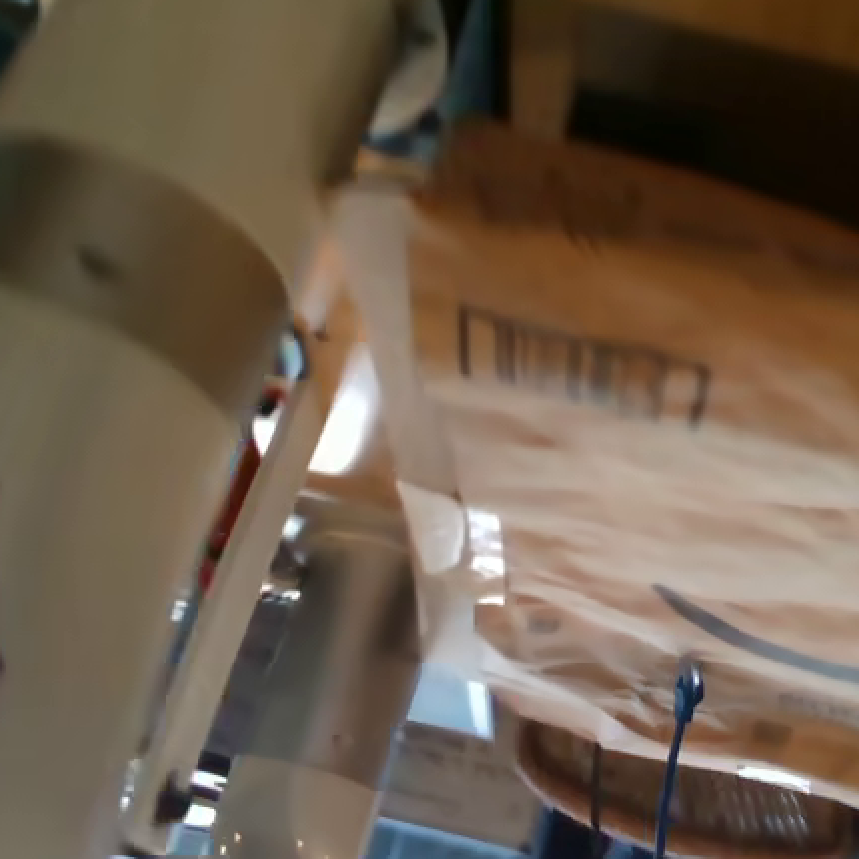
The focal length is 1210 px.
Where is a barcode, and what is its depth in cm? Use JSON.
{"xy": [629, 379], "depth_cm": 36.9}
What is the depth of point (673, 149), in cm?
42.3
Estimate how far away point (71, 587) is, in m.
0.258
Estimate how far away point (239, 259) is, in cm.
30.5
